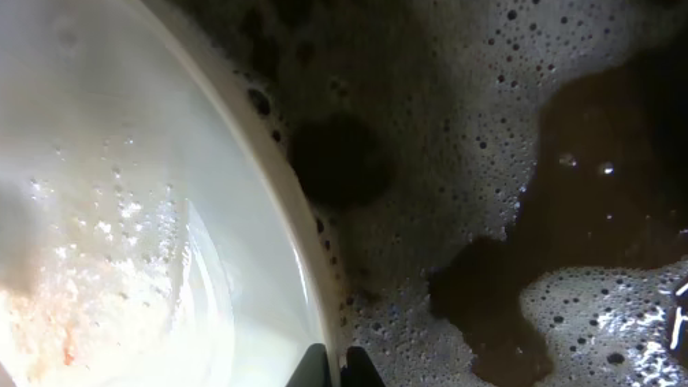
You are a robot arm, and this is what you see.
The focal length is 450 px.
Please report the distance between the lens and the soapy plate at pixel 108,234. about 11.8 cm
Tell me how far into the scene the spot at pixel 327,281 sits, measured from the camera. about 9.5 cm
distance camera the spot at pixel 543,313 about 8.0 cm
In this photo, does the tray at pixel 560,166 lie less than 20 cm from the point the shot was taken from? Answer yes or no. yes
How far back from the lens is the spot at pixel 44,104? about 11.1 cm
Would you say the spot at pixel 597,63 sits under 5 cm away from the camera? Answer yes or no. no
